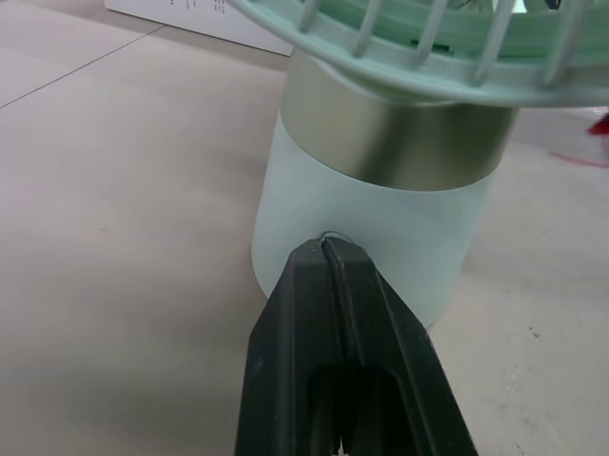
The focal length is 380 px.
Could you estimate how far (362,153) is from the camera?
88 mm

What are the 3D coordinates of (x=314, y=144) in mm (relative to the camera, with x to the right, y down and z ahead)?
(2, -20, 93)

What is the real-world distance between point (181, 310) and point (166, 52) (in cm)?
23.4

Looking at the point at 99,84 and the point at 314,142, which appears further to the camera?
the point at 99,84

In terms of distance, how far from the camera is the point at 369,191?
0.09 m

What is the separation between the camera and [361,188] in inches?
3.64

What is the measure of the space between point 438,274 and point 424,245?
0.02 meters

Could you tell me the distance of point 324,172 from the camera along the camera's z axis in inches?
3.71

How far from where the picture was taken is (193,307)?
4.96 inches

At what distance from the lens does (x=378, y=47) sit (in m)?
0.07

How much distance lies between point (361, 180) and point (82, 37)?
0.989ft

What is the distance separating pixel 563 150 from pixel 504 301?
155 millimetres

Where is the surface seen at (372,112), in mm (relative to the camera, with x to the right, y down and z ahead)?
(15, -25, 82)

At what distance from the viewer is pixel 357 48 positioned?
0.06m

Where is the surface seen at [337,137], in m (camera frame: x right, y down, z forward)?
(0.008, -0.021, 0.089)

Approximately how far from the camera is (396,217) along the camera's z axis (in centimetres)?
9.5

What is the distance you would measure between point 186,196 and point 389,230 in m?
0.10

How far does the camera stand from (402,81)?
6.5 centimetres

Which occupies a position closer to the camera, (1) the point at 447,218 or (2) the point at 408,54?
(2) the point at 408,54

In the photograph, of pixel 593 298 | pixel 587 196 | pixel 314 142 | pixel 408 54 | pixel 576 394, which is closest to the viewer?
pixel 408 54

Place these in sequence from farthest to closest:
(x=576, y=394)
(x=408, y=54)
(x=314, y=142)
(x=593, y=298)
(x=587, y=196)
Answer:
1. (x=587, y=196)
2. (x=593, y=298)
3. (x=576, y=394)
4. (x=314, y=142)
5. (x=408, y=54)

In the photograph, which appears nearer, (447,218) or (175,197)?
(447,218)

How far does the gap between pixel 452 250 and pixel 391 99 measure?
5.2cm
